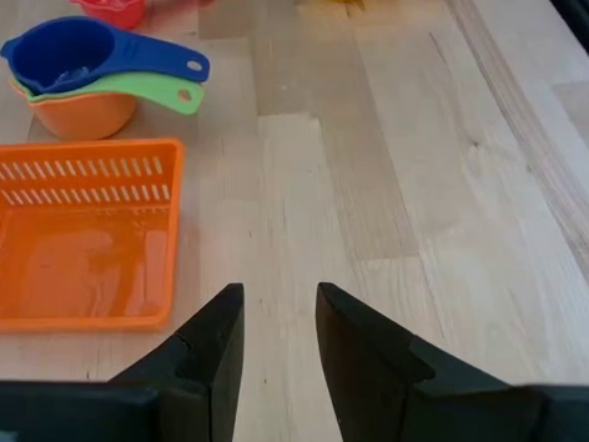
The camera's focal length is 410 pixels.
Relative move from jaws to the orange cup near [82, 117]? Tell me briefly. About 125 mm to the left, 31 mm up and 204 mm forward.
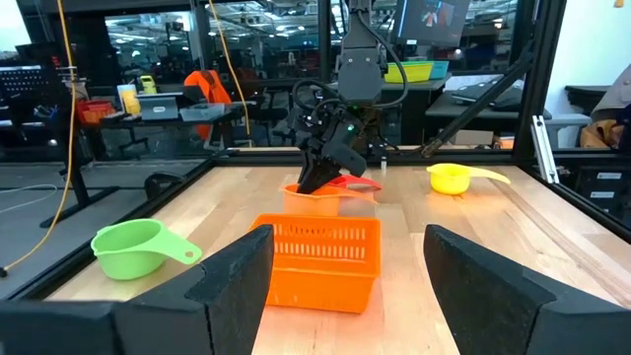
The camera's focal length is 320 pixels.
Relative move from jaws to the green cup? Tell me briefly. About 213 mm to the left, 144 mm down and 224 mm forward.
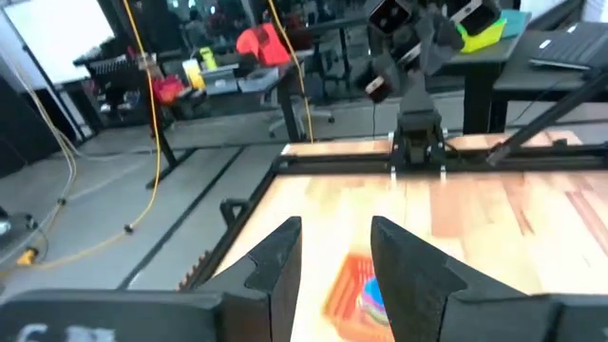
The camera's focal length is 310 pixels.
Relative move from jaws to the orange basket near [357, 328]? Tell me briefly. About 51 mm to the right, 250 mm down and 192 mm forward.
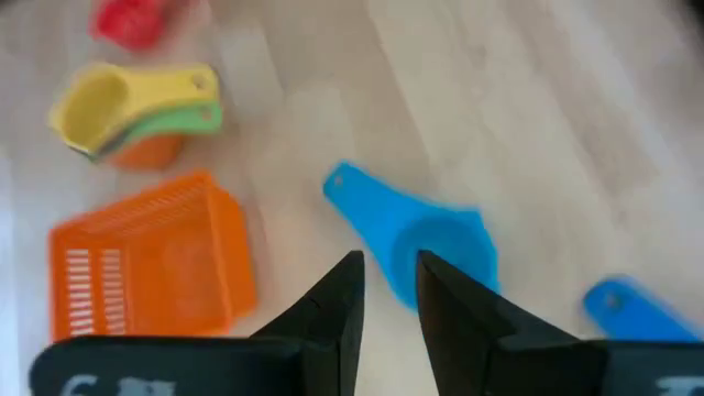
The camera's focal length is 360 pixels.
Relative move from jaws to the basket near [152, 278]? Tell me briefly. About 188 mm to the left, 114 mm down and 171 mm forward.
